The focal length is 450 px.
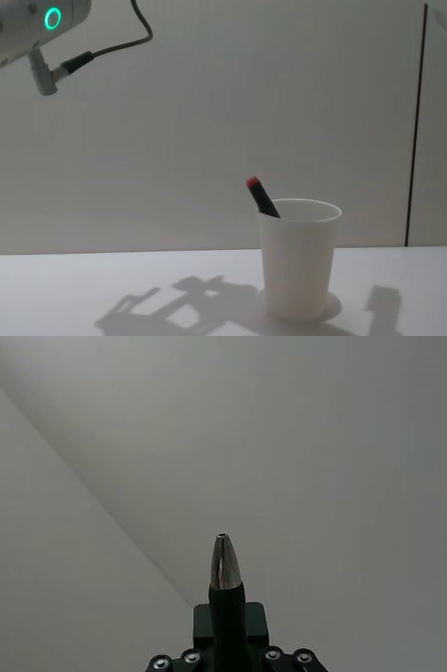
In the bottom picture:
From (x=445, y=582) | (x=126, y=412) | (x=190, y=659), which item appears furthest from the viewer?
(x=126, y=412)

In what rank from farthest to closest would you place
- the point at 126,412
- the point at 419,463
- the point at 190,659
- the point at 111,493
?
the point at 111,493
the point at 126,412
the point at 419,463
the point at 190,659

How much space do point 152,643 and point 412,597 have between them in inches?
20.51

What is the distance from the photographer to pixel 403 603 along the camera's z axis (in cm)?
38.5

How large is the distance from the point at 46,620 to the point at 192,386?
519 mm

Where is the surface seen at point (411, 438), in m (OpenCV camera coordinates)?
(0.116, -0.041, 0.275)

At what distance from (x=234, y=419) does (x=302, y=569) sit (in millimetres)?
176

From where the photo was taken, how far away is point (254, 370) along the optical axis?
1.089 ft

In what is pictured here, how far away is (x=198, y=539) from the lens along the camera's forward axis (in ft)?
1.972

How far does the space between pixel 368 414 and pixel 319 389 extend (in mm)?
38

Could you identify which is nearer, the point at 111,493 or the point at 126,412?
the point at 126,412

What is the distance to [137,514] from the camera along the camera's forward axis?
27.89 inches

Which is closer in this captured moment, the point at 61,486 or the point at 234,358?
the point at 234,358

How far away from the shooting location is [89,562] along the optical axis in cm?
78.2

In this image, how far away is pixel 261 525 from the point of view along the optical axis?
0.464 metres

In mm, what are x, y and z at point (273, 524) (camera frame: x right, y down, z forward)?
(50, 20, 448)

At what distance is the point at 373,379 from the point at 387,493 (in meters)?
0.088

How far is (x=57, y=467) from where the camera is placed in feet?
2.649

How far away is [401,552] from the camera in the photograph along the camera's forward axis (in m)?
0.346

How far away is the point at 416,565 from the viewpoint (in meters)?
0.345

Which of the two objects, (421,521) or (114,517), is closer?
(421,521)

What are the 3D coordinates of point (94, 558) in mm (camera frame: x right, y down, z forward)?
(-227, 95, 786)

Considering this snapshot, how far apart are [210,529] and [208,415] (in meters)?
0.188
